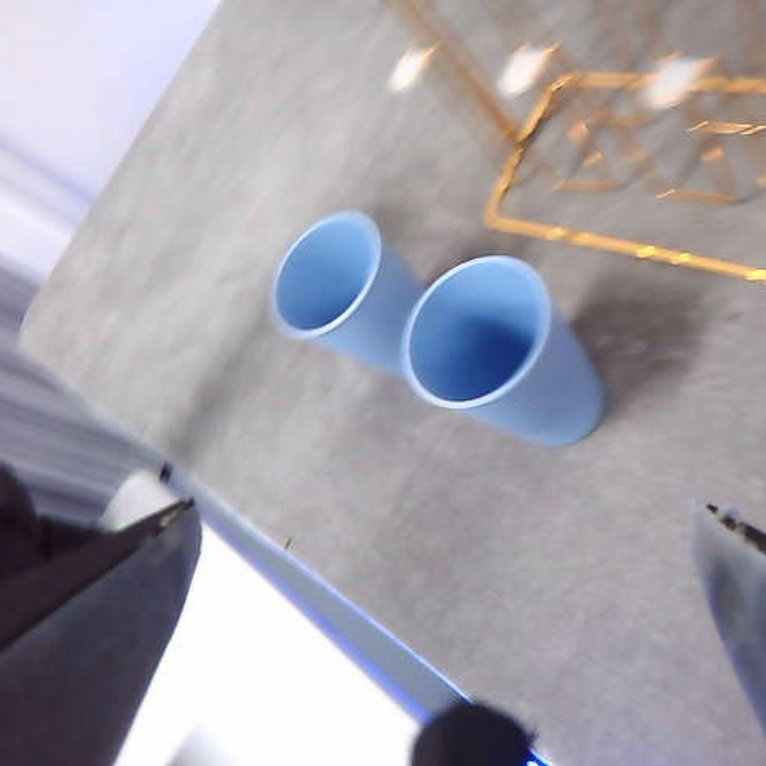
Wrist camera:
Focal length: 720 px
<question>The blue cup at (316, 304), relative to the gripper: left side or right side?</question>
<answer>left</answer>
<question>How far off is the blue cup at (316, 304) from whoever took this picture? (in meters)</question>
<answer>0.477</answer>
